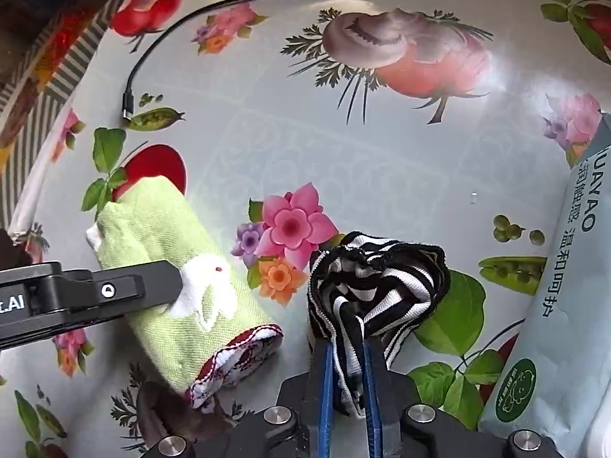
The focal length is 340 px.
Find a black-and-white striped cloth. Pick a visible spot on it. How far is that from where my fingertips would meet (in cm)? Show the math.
Where the fingertips would meet: pixel (346, 353), depth ≈ 12.9 cm
Black-and-white striped cloth: pixel (377, 282), depth ≈ 11.9 cm
Forward = object depth − fingertip depth = 11.9 − 12.9 = -1.0 cm
Right of the fingertips ≈ 1.1 cm
Down from the fingertips ≈ -2.8 cm
Distance = √(forward² + right² + down²) = √((-1.0)² + 1.1² + (-2.8)²) = 3.2 cm
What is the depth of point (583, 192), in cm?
10.9
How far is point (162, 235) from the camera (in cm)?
14.6
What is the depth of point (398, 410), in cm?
8.2
